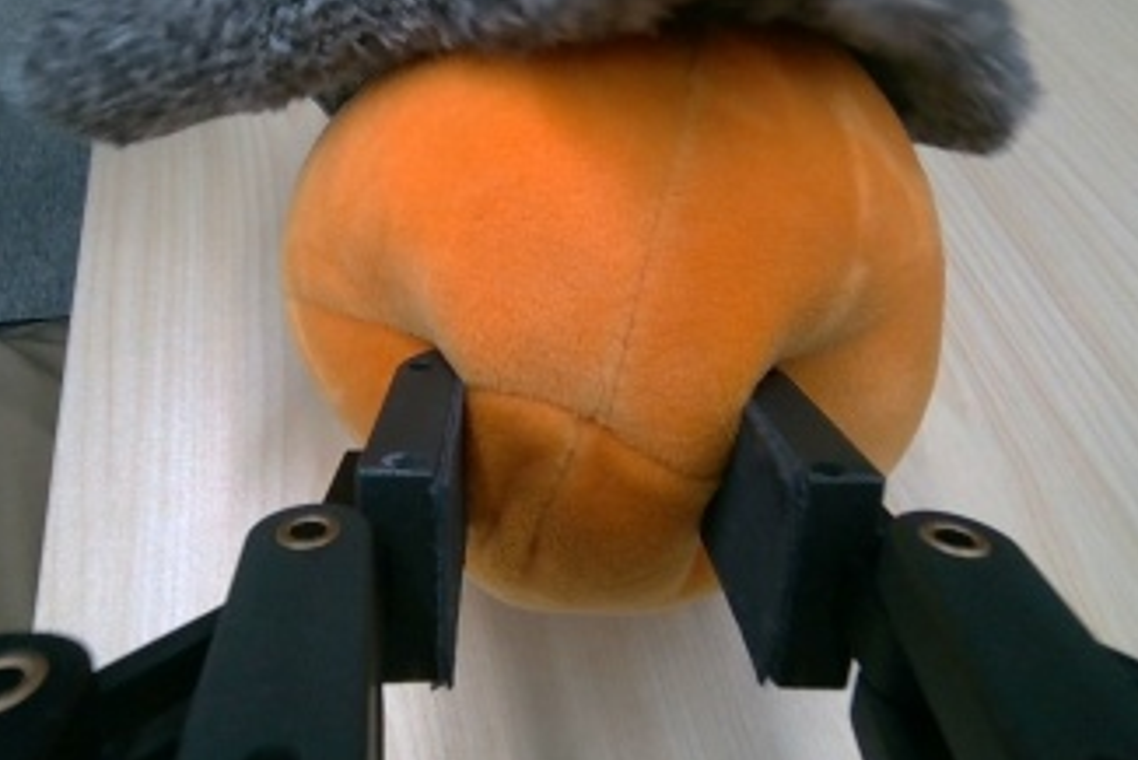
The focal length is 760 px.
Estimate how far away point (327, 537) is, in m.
0.07
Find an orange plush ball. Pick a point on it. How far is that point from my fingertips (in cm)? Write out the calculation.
Where the fingertips would meet: pixel (567, 395), depth: about 11.2 cm
Orange plush ball: pixel (621, 281), depth: about 8.2 cm
Forward = object depth - fingertip depth = 8.2 - 11.2 = -3.0 cm
Right of the fingertips: about 0.4 cm
Down from the fingertips: about -1.4 cm
Straight-line distance = sqrt(forward^2 + right^2 + down^2) = sqrt((-3.0)^2 + 0.4^2 + (-1.4)^2) = 3.3 cm
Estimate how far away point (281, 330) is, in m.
0.23
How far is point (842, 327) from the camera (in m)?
0.09
